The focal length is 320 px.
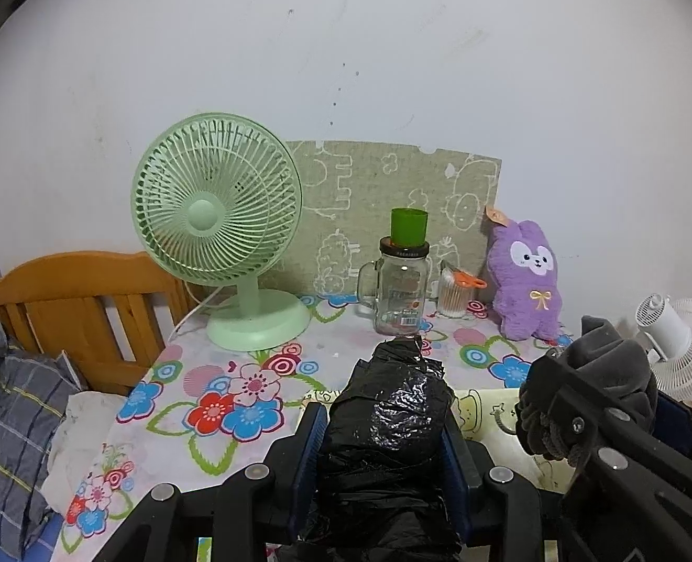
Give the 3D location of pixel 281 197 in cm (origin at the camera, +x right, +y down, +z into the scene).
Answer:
(-7.3, -9.5, 35.0)

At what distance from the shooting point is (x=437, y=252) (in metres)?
0.584

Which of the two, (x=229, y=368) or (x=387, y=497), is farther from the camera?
(x=229, y=368)

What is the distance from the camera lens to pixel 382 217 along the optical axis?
56.3 centimetres

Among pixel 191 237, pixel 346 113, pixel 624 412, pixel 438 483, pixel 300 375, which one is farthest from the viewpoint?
pixel 346 113

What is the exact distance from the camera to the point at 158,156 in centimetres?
30.4

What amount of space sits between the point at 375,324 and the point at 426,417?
1.334ft

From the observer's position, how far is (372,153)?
520 mm

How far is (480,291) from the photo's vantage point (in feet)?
1.945

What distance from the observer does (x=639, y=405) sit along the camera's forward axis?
0.222 ft

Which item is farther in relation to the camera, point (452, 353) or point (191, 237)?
point (452, 353)

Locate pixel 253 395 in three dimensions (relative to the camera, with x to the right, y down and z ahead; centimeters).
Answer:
(-11.5, 13.5, 36.4)

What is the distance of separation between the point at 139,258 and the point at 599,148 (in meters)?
0.951

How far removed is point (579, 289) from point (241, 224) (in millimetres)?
698

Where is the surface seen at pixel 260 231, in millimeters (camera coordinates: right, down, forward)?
(-96, -57, 351)

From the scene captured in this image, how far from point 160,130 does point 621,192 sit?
950 millimetres

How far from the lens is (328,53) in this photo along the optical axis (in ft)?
1.465

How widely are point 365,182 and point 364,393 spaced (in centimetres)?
48.9

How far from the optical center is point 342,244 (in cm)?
58.5

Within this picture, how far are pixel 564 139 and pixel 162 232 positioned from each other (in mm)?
684

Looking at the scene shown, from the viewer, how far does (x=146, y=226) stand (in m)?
0.344

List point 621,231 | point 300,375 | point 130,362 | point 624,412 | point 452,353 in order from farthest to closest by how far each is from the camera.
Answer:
1. point 130,362
2. point 621,231
3. point 452,353
4. point 300,375
5. point 624,412
